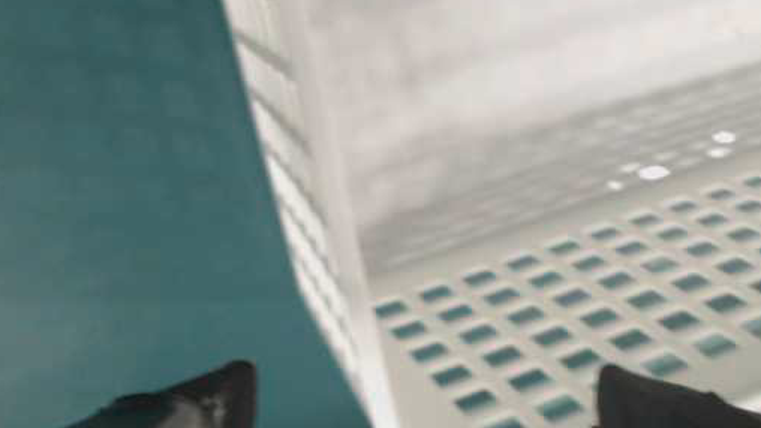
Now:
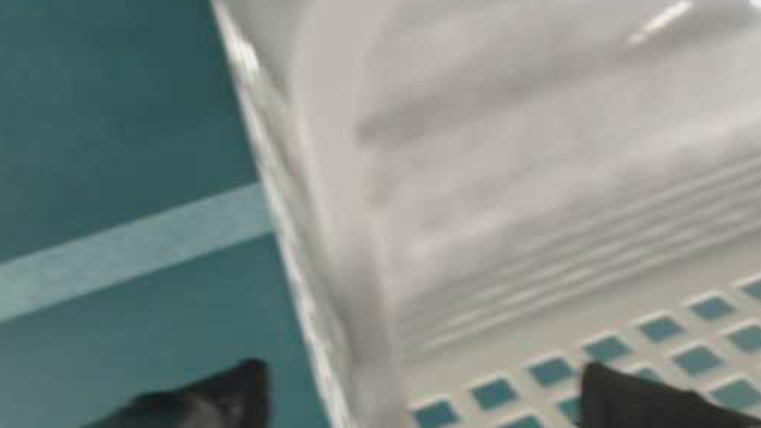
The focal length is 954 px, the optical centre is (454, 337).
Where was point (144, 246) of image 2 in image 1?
out of view
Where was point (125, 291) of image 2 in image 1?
out of view
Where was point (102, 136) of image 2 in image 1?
out of view
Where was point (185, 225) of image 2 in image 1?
out of view
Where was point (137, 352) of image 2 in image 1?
out of view
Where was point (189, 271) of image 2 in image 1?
out of view
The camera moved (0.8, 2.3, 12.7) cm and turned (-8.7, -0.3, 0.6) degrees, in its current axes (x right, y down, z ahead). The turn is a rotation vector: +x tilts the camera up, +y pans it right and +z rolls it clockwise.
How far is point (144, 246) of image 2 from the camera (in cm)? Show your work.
In image 1: out of view, so can't triangulate
Depth ≈ 21.0 cm
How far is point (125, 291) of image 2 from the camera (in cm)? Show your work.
In image 1: out of view, so can't triangulate
Depth ≈ 21.4 cm
